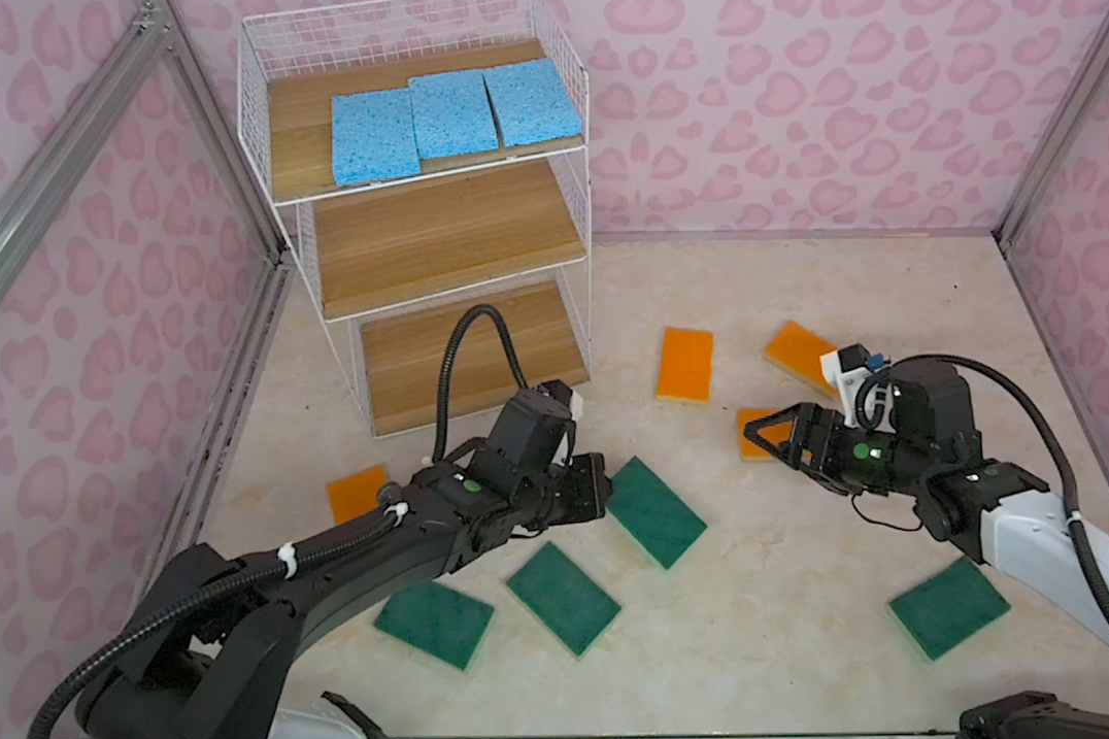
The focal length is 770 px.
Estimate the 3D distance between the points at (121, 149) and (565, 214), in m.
0.530
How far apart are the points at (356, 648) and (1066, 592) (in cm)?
68.6
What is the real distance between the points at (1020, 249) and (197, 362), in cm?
126.6
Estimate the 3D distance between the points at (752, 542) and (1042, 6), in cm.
76.4
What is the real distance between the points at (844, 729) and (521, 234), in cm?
62.7
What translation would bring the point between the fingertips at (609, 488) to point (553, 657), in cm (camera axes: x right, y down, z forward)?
-6.1, 17.4, -3.8
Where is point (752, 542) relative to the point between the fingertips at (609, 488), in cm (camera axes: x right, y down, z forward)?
17.0, 7.5, 4.1
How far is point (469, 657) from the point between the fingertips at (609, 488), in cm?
23.1
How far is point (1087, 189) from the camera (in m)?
1.076
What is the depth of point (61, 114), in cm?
80.5
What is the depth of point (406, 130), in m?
0.728
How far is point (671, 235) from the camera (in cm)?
125.0
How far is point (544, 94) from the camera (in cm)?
76.6
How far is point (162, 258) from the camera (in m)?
0.996
